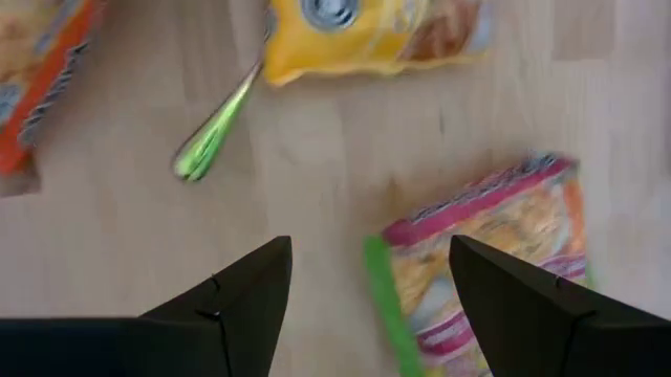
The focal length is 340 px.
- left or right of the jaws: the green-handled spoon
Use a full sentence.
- From the hand's current position, the green-handled spoon is to the left.
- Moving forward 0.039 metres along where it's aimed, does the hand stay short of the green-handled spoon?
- Yep.
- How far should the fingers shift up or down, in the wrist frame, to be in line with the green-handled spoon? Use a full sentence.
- Looking through the wrist camera, the vertical separation between the gripper's forward line and the green-handled spoon is 0.019 metres up.
